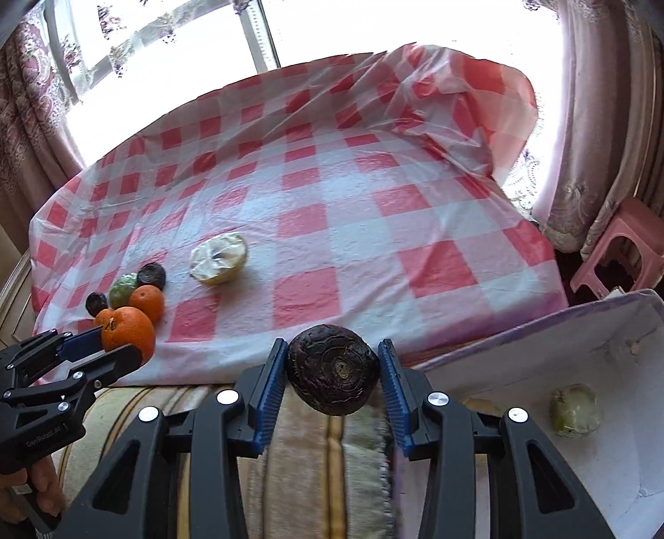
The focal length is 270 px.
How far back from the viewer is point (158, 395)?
181 mm

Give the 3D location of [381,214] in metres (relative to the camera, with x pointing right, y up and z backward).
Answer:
(0.053, 0.058, -0.282)

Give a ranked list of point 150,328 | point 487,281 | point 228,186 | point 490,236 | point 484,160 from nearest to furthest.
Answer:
point 150,328, point 487,281, point 490,236, point 484,160, point 228,186

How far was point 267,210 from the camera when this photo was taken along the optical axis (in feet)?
1.11

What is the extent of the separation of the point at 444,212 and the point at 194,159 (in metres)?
0.56

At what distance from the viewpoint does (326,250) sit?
0.26 meters

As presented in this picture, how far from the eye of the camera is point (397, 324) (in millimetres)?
189

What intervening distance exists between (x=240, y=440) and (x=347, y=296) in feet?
0.53

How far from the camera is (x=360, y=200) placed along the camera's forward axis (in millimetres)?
309

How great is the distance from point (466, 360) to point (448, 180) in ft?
0.75

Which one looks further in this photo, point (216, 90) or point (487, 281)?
point (216, 90)

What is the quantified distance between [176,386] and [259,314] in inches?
3.97

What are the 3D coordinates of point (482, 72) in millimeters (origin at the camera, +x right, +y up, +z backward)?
(194, 260, -241)

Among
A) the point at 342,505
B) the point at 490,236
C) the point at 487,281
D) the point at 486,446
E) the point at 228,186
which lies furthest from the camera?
the point at 228,186

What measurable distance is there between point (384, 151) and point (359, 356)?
370 mm

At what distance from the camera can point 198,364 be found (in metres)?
0.19

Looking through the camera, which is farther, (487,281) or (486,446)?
(487,281)

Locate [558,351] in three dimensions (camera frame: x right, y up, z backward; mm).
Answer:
(222, -78, -187)

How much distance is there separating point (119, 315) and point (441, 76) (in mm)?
428

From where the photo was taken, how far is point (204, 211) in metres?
0.39

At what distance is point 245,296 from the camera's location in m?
0.24

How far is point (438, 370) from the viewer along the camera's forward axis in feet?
0.56

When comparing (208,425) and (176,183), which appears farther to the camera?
(176,183)
